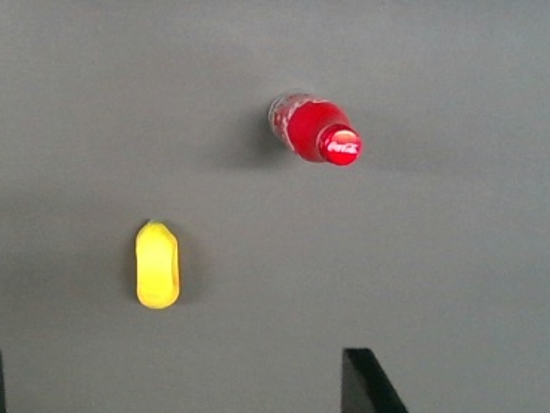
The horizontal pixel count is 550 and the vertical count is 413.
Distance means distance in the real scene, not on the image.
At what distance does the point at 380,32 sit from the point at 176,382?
1.416ft

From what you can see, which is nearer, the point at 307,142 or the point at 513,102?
the point at 307,142

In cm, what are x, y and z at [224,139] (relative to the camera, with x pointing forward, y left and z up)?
(59.6, 5.1, 6.8)

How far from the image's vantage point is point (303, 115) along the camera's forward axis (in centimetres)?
49.6

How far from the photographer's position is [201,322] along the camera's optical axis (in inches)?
25.53

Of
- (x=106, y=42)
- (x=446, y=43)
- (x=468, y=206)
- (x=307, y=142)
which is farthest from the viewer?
(x=468, y=206)

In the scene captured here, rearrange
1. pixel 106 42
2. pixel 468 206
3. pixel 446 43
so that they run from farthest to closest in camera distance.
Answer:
pixel 468 206
pixel 446 43
pixel 106 42

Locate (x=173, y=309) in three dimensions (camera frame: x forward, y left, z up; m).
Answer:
(0.639, 0.109, -0.111)

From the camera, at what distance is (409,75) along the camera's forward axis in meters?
0.610

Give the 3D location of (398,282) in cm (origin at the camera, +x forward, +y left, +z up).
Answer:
(67.4, -13.3, -8.2)

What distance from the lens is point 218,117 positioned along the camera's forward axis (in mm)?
589

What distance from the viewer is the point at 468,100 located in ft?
2.057

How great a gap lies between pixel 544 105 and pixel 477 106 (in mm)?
71

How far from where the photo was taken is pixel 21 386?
0.647 meters

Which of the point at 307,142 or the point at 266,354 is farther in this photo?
the point at 266,354

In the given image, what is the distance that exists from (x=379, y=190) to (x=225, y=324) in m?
0.219

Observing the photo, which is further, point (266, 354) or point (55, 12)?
point (266, 354)

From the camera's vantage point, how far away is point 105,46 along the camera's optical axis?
551mm

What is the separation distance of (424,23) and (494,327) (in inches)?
13.71

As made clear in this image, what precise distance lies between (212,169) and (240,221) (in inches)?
2.51

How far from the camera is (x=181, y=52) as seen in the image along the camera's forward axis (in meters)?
0.566

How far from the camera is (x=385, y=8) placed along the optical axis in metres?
0.589

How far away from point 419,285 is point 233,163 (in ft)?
0.813
